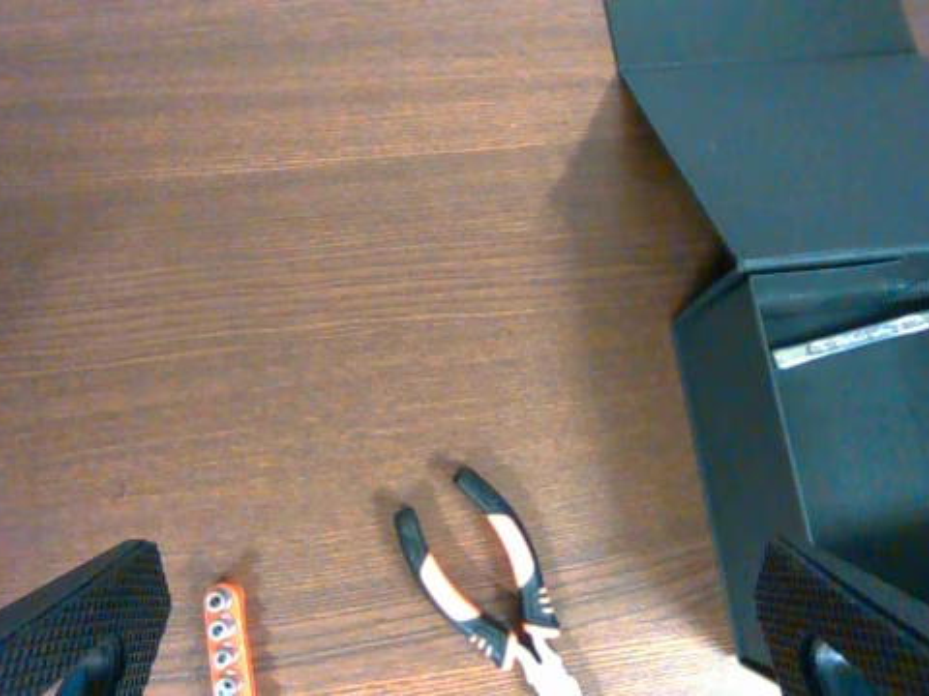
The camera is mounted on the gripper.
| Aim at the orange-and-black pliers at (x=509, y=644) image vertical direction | Down. |
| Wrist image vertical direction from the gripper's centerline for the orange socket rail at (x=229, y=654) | Down. |
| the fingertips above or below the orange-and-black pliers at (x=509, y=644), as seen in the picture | Above. |
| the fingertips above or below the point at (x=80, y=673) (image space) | Above. |
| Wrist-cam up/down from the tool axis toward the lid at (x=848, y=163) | Up. |
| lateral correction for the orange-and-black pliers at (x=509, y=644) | 2 cm right. |
